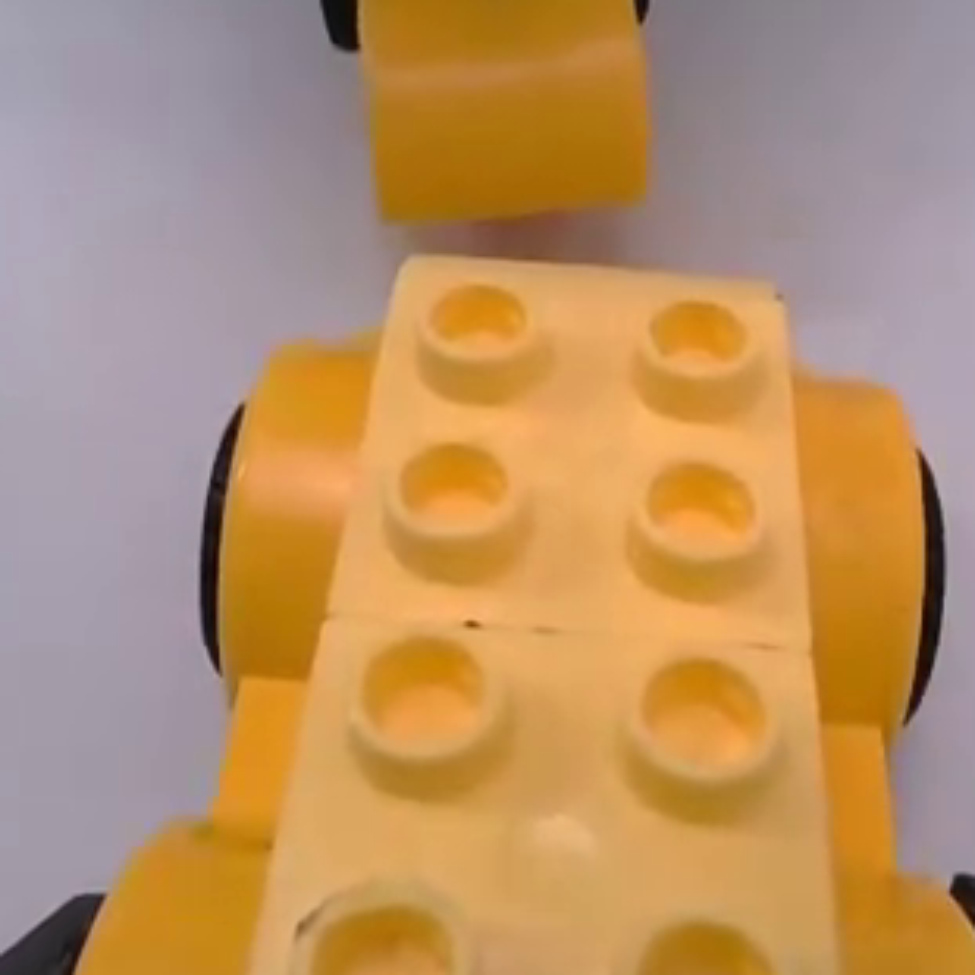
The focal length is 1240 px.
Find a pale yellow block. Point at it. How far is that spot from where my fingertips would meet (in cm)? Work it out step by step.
Where the fingertips would meet: pixel (533, 960), depth ≈ 9.5 cm
Pale yellow block: pixel (578, 462), depth ≈ 8.7 cm
Forward = object depth − fingertip depth = 8.7 − 9.5 = -0.8 cm
Right of the fingertips ≈ 0.3 cm
Down from the fingertips ≈ -3.8 cm
Total distance = √(forward² + right² + down²) = √((-0.8)² + 0.3² + (-3.8)²) = 3.9 cm
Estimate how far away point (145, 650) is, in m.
0.121
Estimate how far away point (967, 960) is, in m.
0.075
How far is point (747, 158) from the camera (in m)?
0.171
